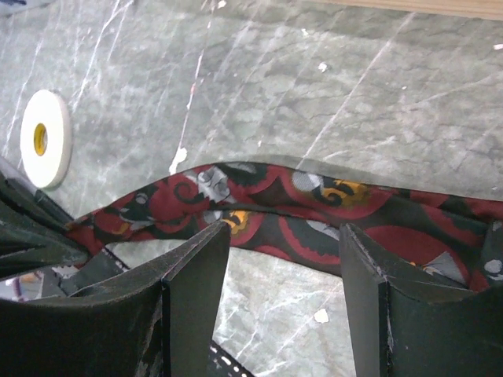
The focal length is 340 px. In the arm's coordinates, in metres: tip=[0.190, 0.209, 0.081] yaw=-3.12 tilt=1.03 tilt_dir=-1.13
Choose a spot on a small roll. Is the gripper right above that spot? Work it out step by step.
Small roll: pixel (46, 125)
Going straight down, the gripper lands at: (353, 220)
Error right in the image ≈ -0.396 m
Error up in the image ≈ 0.102 m
Image right, in the arm's axes = (cos(yaw), sin(yaw)) = (cos(-3.12), sin(-3.12)) = (-1.000, -0.022)
Image up, in the arm's axes = (-sin(yaw), cos(yaw)) = (0.022, -1.000)
Move = error right · image right + error up · image up = -0.396 · (-1.000, -0.022) + 0.102 · (0.022, -1.000) = (0.398, -0.093) m
Goal = tip + move = (0.190, 0.209) + (0.398, -0.093) = (0.588, 0.116) m
Distance to move = √(0.398² + (-0.093)²) = 0.409 m
Lined up (within 0.02 m)? 0.409 ≥ 0.02, so no
